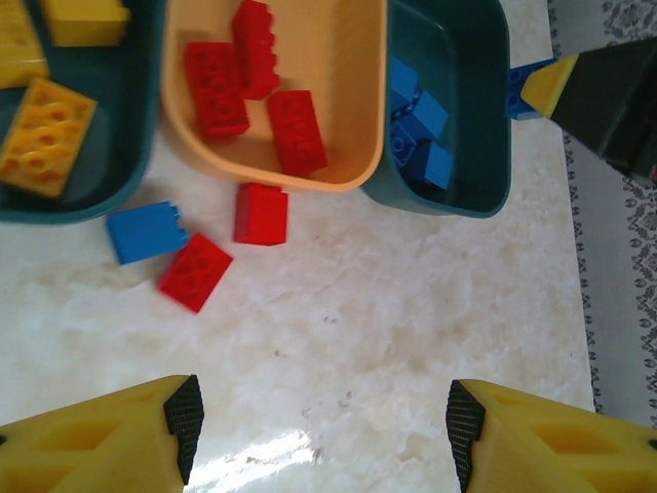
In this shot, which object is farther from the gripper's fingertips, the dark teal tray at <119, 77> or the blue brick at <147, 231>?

The dark teal tray

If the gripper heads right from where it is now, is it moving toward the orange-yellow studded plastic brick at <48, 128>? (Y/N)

N

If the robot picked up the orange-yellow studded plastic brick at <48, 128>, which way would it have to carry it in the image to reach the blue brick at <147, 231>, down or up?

Down

